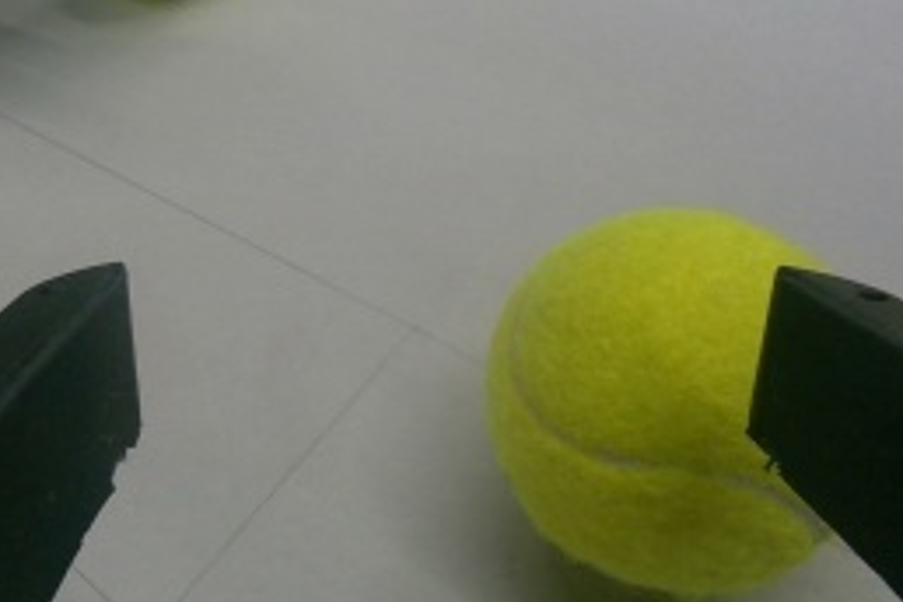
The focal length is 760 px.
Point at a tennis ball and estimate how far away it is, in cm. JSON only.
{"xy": [649, 491], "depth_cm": 11.2}
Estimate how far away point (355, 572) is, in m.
0.16
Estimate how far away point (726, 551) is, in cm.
11.3
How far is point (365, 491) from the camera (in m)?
0.17
